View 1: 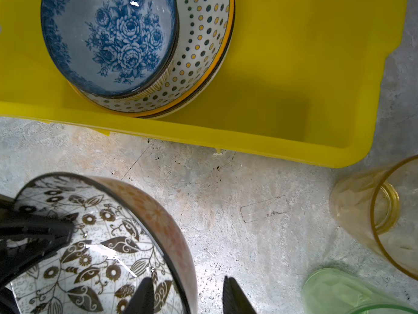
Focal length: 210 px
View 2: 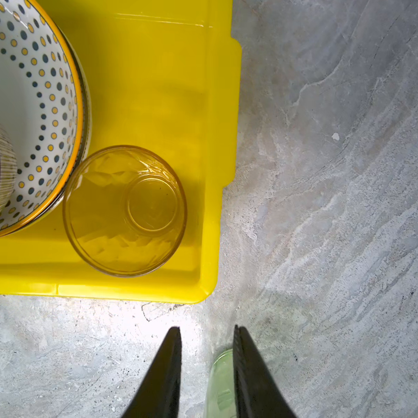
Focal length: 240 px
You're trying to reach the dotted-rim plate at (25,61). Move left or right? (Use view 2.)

Left.

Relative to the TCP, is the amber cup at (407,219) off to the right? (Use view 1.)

Yes.

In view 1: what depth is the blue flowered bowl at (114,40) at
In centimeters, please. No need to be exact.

21 cm.

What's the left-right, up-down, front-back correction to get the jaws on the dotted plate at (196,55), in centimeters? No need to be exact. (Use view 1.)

Right: 1 cm, up: 9 cm, forward: 20 cm.

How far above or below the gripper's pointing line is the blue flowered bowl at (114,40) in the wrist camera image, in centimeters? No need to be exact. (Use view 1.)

Up: 11 cm.

